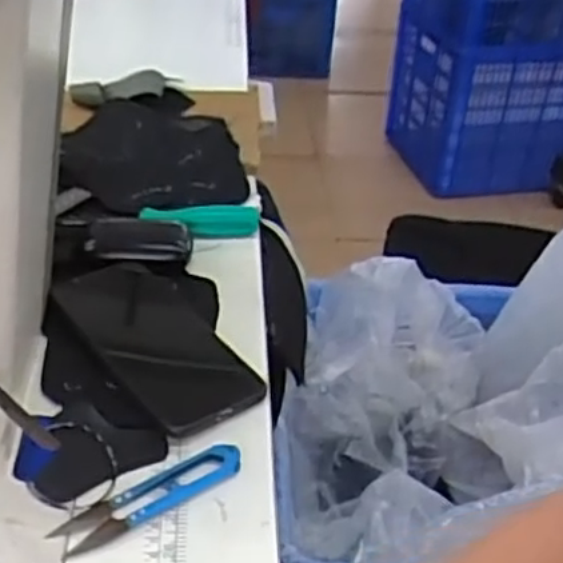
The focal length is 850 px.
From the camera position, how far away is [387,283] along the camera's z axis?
80.3 centimetres

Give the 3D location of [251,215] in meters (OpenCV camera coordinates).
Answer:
(-0.026, -0.055, 0.722)

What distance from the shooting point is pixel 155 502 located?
47.1cm

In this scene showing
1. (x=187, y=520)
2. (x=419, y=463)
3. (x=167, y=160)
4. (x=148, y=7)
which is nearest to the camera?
(x=187, y=520)

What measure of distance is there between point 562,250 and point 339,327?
25.3cm

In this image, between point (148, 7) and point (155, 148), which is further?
point (148, 7)

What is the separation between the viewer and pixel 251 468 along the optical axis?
49.9 cm

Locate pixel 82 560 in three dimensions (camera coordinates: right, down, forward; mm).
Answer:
(-107, 150, 441)

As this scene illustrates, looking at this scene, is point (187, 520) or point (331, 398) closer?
point (187, 520)

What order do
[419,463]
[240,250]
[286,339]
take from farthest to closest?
[419,463], [240,250], [286,339]

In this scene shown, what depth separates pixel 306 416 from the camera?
0.872 metres

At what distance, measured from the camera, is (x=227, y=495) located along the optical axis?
0.483 metres

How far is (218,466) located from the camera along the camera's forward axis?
0.495 m

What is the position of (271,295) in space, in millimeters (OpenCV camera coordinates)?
(-8, 11, 669)

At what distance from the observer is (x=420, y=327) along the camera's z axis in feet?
3.037

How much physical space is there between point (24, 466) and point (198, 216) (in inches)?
11.43

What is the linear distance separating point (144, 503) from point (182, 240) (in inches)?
10.31

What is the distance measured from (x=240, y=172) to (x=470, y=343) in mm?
338

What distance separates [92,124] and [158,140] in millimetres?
72

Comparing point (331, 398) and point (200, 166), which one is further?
point (331, 398)

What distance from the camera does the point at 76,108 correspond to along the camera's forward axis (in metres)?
0.902

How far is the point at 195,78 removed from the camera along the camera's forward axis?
1.701 metres

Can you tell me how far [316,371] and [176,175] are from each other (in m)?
0.236
